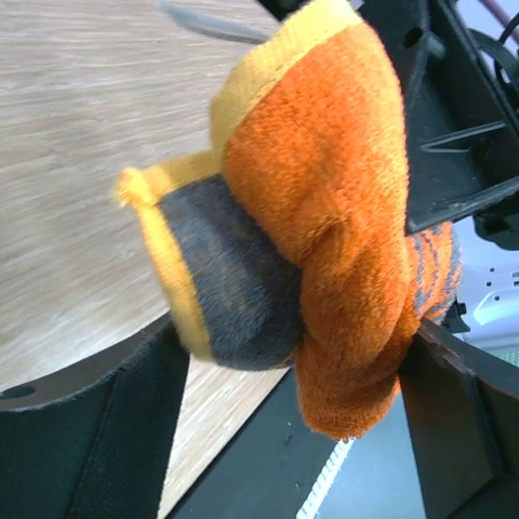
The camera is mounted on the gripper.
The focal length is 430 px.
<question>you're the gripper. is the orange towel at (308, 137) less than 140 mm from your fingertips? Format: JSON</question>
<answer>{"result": true}</answer>
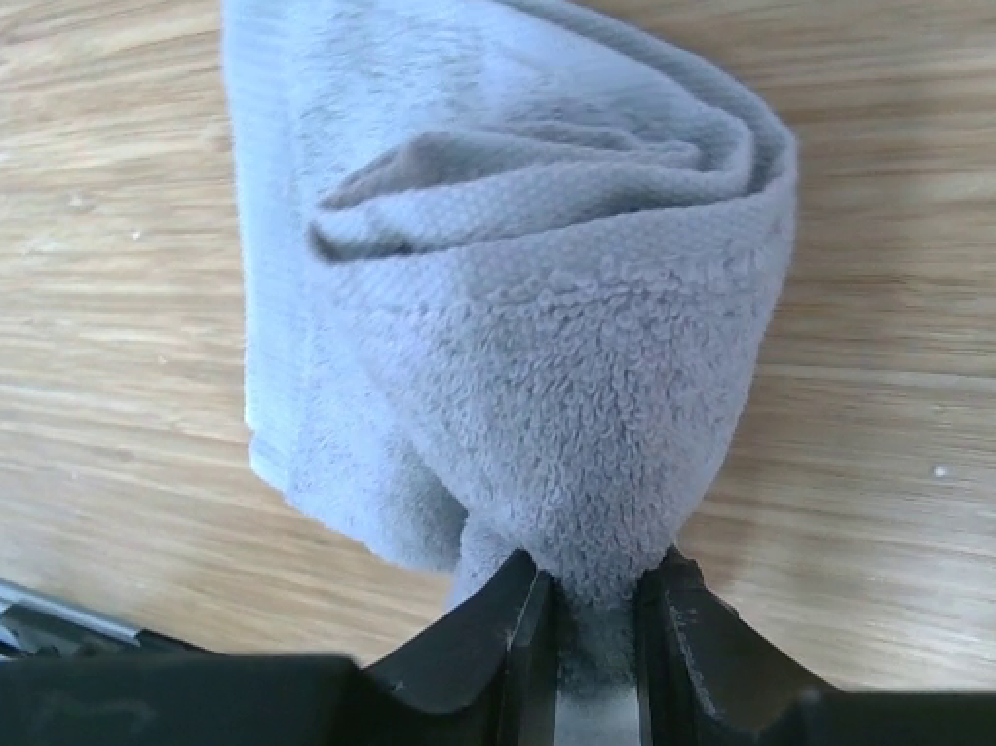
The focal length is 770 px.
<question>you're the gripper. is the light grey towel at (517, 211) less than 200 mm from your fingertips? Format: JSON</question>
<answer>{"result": true}</answer>
